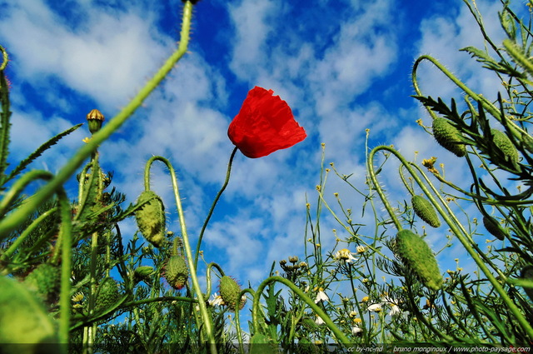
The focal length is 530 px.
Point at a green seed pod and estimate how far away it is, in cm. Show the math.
Position in the image: (418, 258)
Endpoints: (399, 231), (440, 287)
Span in the image = sqrt((440 - 399)**2 + (287 - 231)**2) = 69 px
Physical span ~ 2.3 cm
Depth = focal length * physical span / span in the image = 530 * 2.3 / 69 = 17.7 cm
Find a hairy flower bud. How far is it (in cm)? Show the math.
Position in the image: (151, 218)
Endpoints: (146, 191), (156, 246)
Span in the image = sqrt((156 - 146)**2 + (246 - 191)**2) = 56 px
Physical span ~ 1.9 cm
Depth = focal length * physical span / span in the image = 530 * 1.9 / 56 = 18.0 cm
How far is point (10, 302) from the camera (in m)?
0.096
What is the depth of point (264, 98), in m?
0.247
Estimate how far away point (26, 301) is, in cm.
9.7
